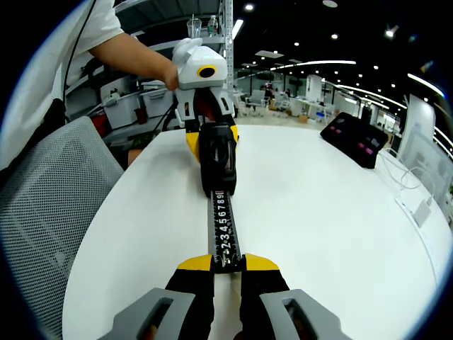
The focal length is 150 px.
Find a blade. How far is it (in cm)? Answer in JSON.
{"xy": [225, 251], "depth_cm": 11.7}
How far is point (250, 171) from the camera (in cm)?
27.0
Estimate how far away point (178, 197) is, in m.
0.21
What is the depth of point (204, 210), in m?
0.19
